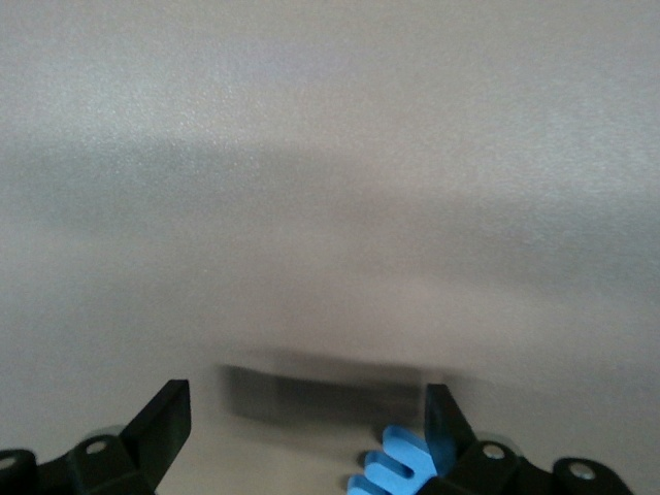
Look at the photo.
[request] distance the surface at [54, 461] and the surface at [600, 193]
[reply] 184 mm
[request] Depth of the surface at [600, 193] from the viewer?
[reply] 133 mm
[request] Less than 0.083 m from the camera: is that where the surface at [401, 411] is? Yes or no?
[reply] no
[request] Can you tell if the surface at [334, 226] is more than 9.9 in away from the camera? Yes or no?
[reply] no
